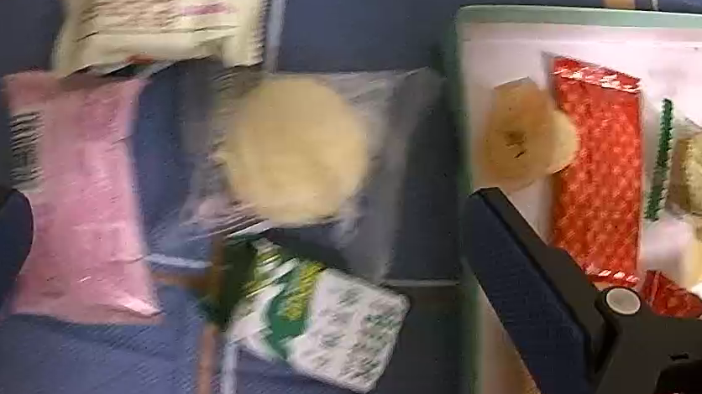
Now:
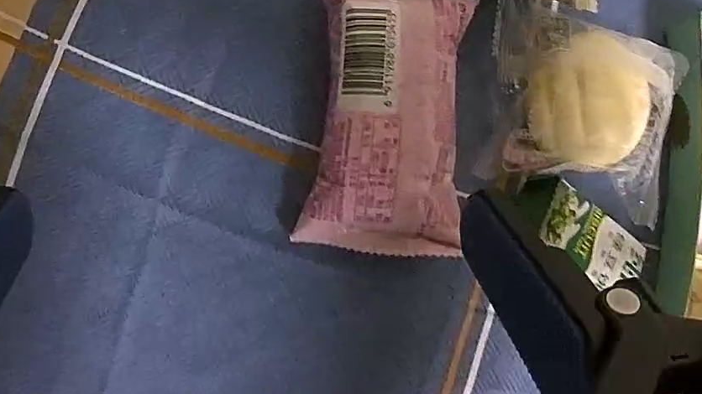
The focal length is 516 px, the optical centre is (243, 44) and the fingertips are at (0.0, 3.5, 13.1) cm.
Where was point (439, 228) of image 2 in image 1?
[115, 299]
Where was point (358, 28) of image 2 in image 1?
[19, 132]
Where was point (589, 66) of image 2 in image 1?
[262, 123]
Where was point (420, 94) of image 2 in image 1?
[67, 182]
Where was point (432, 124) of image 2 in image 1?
[80, 208]
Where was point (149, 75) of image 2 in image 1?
out of view
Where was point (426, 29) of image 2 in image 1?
[71, 122]
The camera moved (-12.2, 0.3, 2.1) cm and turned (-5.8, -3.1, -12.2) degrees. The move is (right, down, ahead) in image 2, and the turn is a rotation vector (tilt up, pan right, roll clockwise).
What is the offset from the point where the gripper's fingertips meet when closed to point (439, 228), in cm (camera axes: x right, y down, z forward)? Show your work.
Same point in image 1: (115, 299)
Lens distortion: too large to triangulate
Depth by eye ≈ 16.0 cm
Right of the camera ≈ 6.7 cm
Down from the camera ≈ 6.3 cm
From the fingertips = (right, down, depth) − fingertips = (6.7, 6.3, 16.0) − (0.0, 3.5, 13.1) = (6.7, 2.8, 2.9) cm
Between the fingers? no
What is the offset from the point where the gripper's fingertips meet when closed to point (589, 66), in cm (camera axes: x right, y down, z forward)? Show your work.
Same point in image 1: (262, 123)
Lens distortion: too large to triangulate
Depth by eye ≈ 16.7 cm
Right of the camera ≈ 13.4 cm
Down from the camera ≈ 0.9 cm
From the fingertips = (right, down, depth) − fingertips = (13.4, 0.9, 16.7) − (0.0, 3.5, 13.1) = (13.4, -2.6, 3.6) cm
Between the fingers? no
